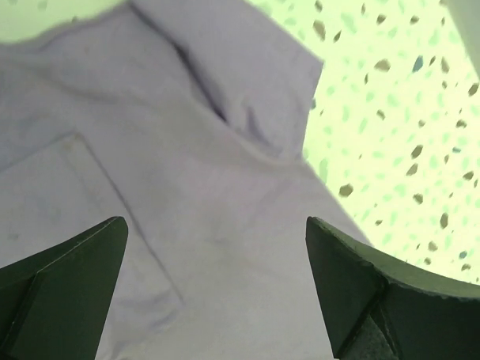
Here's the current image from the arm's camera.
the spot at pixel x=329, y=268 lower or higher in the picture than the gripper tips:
lower
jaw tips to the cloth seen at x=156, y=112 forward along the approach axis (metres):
0.137
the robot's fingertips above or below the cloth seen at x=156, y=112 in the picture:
below
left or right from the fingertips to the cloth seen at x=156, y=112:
left
